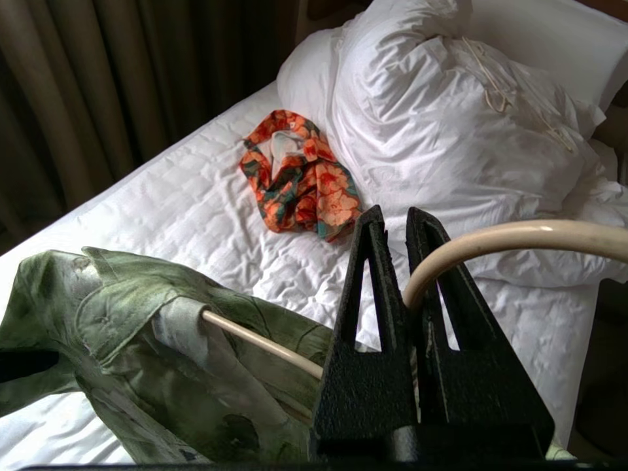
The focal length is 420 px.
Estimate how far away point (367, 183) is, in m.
1.016
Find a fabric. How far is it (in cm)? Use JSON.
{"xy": [304, 188], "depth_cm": 100.1}
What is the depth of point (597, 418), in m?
1.381
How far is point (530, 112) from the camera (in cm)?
104.3
